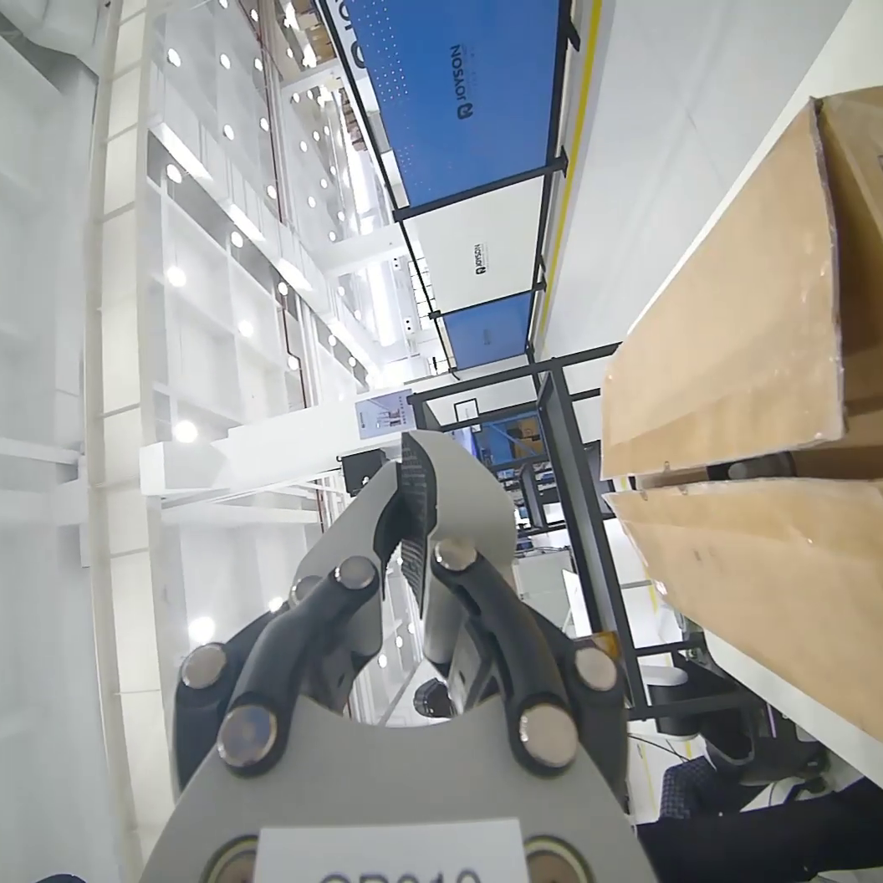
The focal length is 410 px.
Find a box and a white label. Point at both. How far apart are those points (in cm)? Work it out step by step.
Box: at (810, 332), depth ≈ 13.0 cm
White label: at (461, 850), depth ≈ 4.7 cm
Offset across the image ≈ 15.6 cm
Depth offset = 13.0 - 4.7 = 8.3 cm
Straight-line distance = √(offset across the image² + depth offset²) = √(15.6² + 8.3²) = 17.7 cm
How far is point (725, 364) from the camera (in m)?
0.191
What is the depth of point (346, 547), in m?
0.095
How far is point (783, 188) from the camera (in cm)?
14.0
